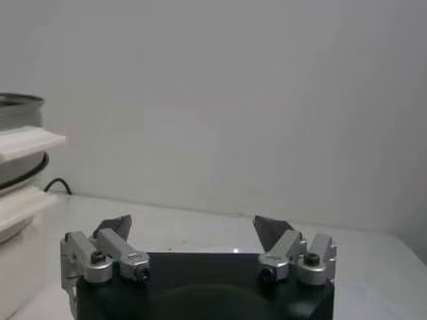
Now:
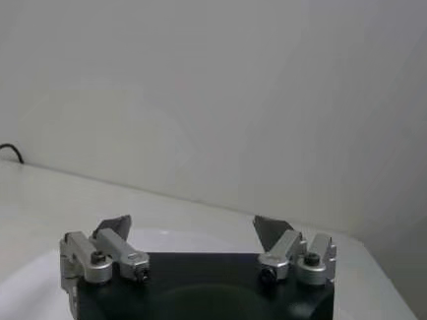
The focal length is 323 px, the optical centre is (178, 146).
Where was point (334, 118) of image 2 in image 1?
[361, 127]
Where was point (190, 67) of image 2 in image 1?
[220, 93]
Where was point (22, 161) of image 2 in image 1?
[70, 193]
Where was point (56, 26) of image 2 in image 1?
[92, 67]
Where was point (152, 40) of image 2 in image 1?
[183, 72]
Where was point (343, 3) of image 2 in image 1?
[359, 22]
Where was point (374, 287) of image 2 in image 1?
[420, 283]
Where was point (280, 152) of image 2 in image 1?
[313, 162]
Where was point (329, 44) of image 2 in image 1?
[349, 60]
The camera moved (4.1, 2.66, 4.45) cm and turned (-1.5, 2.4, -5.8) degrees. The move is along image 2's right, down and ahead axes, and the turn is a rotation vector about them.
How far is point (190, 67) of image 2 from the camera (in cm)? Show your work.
In image 1: (220, 93)
Lens distortion: small
With the camera's turn undone = (220, 93) rotated by (1.5, -2.4, 5.8) degrees = (212, 88)
Disparity in x = 212 - 190 = 22 px
Pixels from centre = 212 - 178 = 34 px
Depth = (focal length * move right - pixels from centre * move ahead) / disparity = (323 * 4.1 - 34 * 4.45) / 22 = (1324.3 - 151.3) / 22 = 1173 / 22 = 53.3 cm
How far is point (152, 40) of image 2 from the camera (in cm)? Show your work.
In image 1: (183, 72)
Lens distortion: small
With the camera's turn undone = (183, 72) rotated by (1.5, -2.4, 5.8) degrees = (177, 63)
Disparity in x = 177 - 152 = 25 px
Pixels from centre = 177 - 178 = -1 px
Depth = (focal length * move right - pixels from centre * move ahead) / disparity = (323 * 4.1 - (-1) * 4.45) / 25 = (1324.3 - (-4.45)) / 25 = 1328.75 / 25 = 53.1 cm
